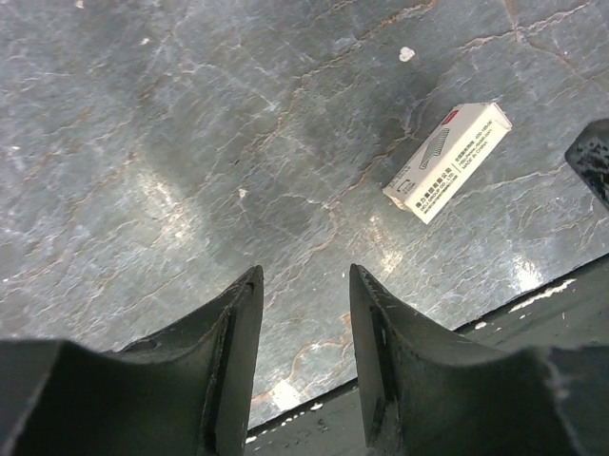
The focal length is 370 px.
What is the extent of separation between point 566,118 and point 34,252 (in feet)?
0.88

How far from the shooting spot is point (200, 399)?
6.5cm

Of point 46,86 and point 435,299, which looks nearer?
point 46,86

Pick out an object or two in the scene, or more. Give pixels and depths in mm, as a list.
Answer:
- small white staple box (447,161): 155 mm

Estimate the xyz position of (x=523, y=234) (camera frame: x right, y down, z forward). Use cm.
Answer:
(11.9, 0.3, 20.6)

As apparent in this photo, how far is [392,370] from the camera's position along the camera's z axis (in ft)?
0.24

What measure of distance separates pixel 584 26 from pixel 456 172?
0.350 feet

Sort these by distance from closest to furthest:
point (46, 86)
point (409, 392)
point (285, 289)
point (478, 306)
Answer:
1. point (409, 392)
2. point (46, 86)
3. point (285, 289)
4. point (478, 306)

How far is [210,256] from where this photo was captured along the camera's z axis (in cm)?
18.1

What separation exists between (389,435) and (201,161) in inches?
5.27

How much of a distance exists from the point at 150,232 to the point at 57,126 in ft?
0.19

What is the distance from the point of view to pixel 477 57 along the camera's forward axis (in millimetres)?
175

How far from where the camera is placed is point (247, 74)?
16.1 cm

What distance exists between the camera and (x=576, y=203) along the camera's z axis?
8.14 inches

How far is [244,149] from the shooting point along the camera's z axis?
0.17 metres

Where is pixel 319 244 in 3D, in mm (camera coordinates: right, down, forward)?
(4, 8, 188)

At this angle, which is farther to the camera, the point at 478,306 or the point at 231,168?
the point at 478,306

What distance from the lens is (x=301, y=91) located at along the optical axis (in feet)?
0.55
